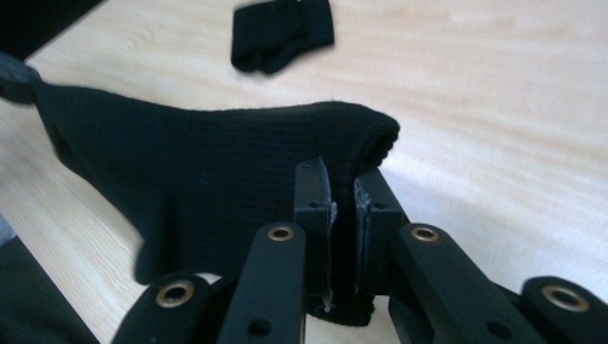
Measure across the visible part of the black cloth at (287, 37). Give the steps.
True size ≈ 9.4 cm
Edge pixels: (233, 37), (333, 37)
Size in the image = 333 − 233 = 100 px
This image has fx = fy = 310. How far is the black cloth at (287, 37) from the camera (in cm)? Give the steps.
Distance from the camera = focal length × true size / size in the image = 310 × 9.4 / 100 = 29.1 cm
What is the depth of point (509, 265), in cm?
15.5
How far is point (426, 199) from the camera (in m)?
0.18
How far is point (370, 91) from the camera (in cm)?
24.4
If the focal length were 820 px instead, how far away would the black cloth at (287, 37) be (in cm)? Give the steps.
Distance from the camera = focal length × true size / size in the image = 820 × 9.4 / 100 = 77.1 cm
